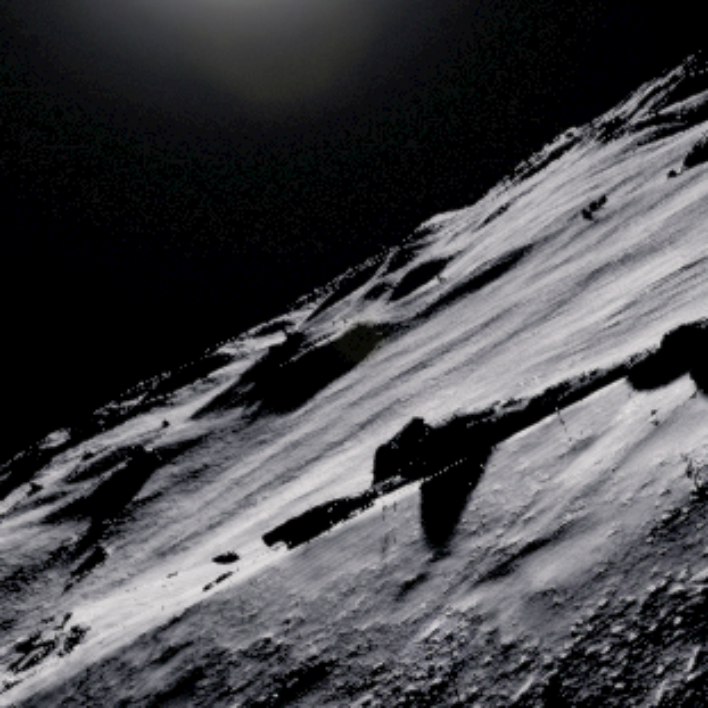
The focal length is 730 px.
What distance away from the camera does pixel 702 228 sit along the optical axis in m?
66.5

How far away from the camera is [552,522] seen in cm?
597

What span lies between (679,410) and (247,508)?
63395 millimetres

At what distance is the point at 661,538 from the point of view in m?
4.50

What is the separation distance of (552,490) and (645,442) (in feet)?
3.45

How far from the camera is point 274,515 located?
51.0 m

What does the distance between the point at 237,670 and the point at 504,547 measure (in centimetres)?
324

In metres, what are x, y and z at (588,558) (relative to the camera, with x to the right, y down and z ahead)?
(1.64, 1.43, 4.85)

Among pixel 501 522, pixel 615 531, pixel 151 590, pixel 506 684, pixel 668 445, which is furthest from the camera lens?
pixel 151 590

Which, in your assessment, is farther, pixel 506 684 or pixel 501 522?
pixel 501 522

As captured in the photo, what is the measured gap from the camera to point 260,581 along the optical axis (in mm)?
9295

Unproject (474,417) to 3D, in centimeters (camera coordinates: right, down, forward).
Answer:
(159, 87, 951)

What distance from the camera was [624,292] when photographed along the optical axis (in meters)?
58.8

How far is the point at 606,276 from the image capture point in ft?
235

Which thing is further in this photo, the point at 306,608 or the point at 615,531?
the point at 306,608

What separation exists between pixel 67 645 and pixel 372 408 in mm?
52495

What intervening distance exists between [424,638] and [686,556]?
236cm

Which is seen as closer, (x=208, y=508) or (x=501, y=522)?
(x=501, y=522)

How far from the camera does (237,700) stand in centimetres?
679

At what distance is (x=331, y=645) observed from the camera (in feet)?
21.8

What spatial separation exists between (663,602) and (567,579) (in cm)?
89

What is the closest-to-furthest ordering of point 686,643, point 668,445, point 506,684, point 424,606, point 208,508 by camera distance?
point 686,643
point 506,684
point 668,445
point 424,606
point 208,508

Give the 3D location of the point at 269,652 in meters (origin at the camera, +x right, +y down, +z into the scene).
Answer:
(-0.89, 3.13, 7.31)
